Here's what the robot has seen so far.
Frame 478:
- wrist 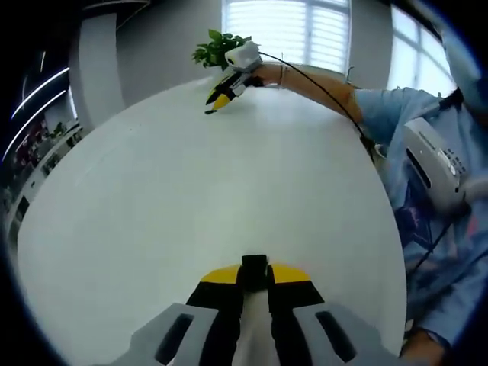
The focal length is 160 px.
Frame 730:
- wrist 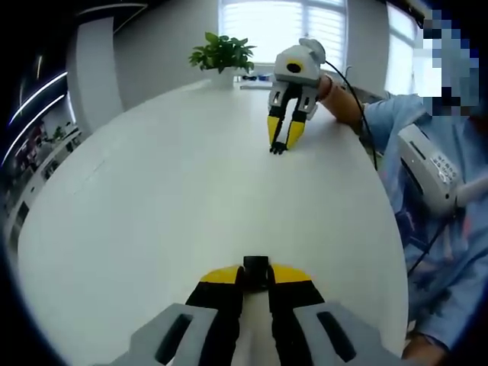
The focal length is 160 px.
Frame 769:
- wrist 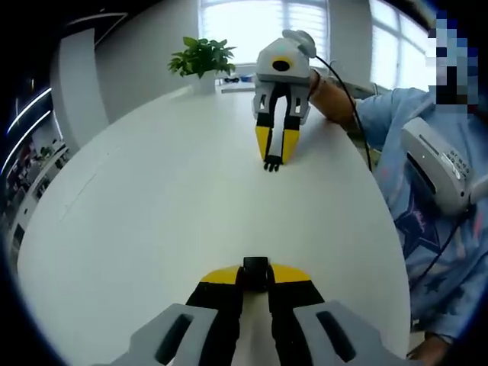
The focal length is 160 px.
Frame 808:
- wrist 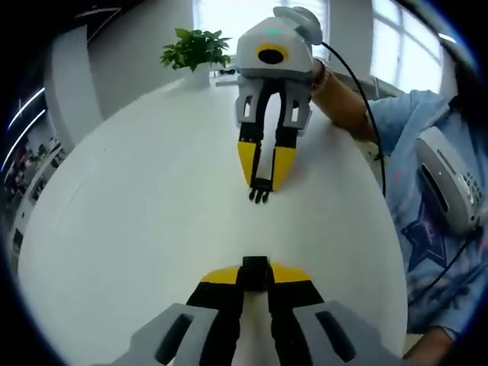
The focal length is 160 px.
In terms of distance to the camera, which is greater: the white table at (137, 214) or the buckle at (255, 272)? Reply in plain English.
It would be the white table.
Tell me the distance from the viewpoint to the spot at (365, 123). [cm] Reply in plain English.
Somewhere near 24.7cm.
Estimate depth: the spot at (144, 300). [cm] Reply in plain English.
The camera is 9.1cm from the spot at (144, 300).
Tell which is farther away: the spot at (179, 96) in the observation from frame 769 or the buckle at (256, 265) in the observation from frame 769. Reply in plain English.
The spot at (179, 96) in the observation from frame 769 lies farther out.
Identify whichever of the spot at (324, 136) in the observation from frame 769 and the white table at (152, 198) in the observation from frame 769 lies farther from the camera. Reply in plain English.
I think the spot at (324, 136) in the observation from frame 769.
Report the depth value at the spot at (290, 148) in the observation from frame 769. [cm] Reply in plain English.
It's roughly 20.1cm from the lens.
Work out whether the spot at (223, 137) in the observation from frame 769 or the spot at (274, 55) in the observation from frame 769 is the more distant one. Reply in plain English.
It's the spot at (223, 137) in the observation from frame 769.
